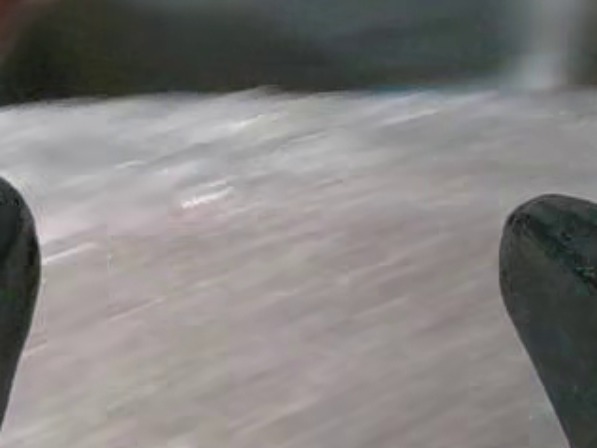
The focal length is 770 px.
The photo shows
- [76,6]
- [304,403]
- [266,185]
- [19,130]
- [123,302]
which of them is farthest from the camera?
[76,6]

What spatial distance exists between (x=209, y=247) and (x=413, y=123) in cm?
6.6

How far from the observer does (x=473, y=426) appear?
124 millimetres

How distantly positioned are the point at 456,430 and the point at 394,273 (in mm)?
36

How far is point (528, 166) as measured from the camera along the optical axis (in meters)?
0.176

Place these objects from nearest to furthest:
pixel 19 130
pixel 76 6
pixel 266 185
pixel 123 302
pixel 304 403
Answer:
pixel 304 403 → pixel 123 302 → pixel 266 185 → pixel 19 130 → pixel 76 6

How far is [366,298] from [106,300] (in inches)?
2.05

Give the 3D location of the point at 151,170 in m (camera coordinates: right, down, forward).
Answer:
(-0.037, -0.013, 0.186)

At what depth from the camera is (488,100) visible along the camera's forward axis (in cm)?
20.5

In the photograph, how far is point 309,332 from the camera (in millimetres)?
142

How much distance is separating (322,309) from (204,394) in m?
0.028

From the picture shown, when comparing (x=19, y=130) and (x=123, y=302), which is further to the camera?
(x=19, y=130)

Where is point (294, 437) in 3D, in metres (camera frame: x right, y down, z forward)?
(-0.001, 0.035, 0.125)

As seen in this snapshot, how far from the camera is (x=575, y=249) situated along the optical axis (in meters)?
0.088

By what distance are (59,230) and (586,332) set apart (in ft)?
0.401

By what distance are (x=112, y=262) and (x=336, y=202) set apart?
51mm

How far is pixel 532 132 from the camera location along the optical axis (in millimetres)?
189

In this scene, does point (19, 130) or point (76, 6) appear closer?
point (19, 130)

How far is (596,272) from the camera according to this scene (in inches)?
3.27

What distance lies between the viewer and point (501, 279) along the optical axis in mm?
104

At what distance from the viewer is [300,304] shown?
0.147 m

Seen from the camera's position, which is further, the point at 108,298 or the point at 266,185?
the point at 266,185

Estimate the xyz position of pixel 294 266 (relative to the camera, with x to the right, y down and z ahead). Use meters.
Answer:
(-0.001, 0.009, 0.156)
